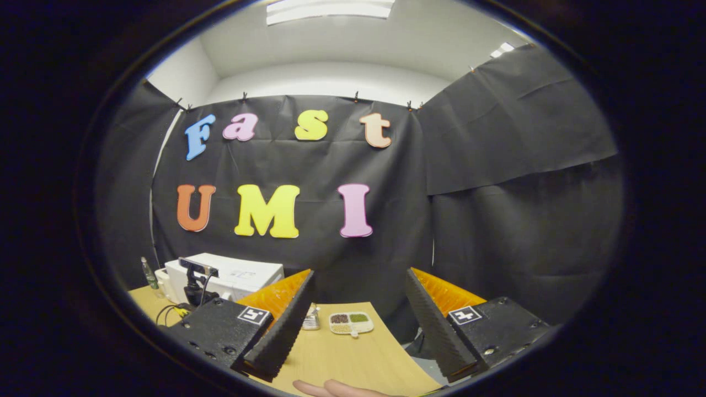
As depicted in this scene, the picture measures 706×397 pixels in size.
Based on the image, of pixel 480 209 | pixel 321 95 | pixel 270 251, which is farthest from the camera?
pixel 321 95

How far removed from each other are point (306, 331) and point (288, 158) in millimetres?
911

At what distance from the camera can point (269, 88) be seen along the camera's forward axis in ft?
3.686

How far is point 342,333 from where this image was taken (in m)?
0.442

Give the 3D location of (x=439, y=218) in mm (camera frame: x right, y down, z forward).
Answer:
(455, 100, 868)

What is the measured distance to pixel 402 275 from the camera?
0.863 metres

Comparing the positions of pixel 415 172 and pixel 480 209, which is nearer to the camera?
pixel 480 209

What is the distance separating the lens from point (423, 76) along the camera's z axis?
5.436ft

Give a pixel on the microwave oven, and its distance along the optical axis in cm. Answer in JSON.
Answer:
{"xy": [242, 275], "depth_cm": 44.7}

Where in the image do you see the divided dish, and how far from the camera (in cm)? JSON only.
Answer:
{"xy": [351, 322], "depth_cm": 51.9}

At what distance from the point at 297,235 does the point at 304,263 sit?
0.167 m

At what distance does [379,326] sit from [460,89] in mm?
1397

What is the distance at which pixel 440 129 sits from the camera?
88.0cm

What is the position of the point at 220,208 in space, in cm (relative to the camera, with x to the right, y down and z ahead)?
(-71.0, 3.9, 73.7)

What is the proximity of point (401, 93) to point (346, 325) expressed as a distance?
2105 mm

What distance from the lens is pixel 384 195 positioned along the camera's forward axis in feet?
3.031

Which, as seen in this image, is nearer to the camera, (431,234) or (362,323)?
(362,323)

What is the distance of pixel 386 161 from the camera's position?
37.41 inches

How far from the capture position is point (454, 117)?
2.528 ft
